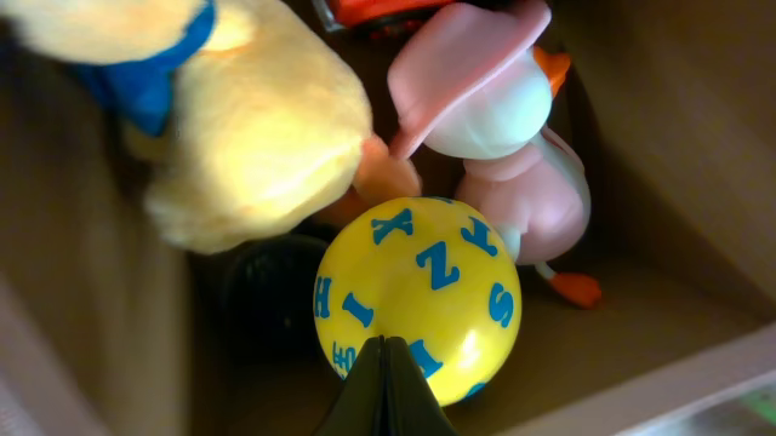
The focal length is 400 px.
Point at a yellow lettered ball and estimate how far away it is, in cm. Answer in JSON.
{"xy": [416, 282], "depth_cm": 10.6}
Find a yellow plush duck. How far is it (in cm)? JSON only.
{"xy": [260, 144], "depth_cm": 10.5}
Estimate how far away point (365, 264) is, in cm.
11.2
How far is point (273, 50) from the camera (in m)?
0.104
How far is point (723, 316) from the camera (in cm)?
12.8
